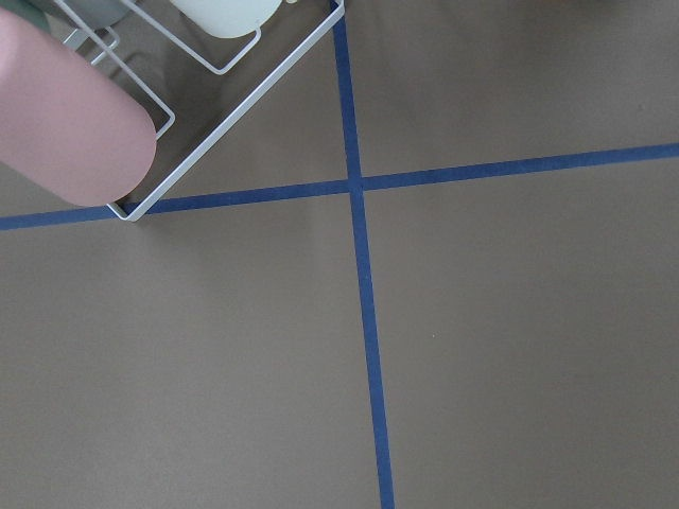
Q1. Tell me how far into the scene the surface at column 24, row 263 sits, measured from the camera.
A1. ~38.1 centimetres.

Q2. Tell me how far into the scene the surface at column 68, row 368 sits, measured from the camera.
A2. ~37.9 centimetres.

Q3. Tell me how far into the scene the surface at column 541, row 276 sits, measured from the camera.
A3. ~35.1 centimetres.

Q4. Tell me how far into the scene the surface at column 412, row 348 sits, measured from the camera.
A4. ~35.9 centimetres.

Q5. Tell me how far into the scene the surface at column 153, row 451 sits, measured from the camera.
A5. ~37.4 centimetres.

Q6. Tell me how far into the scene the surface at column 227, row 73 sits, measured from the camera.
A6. ~36.8 centimetres.

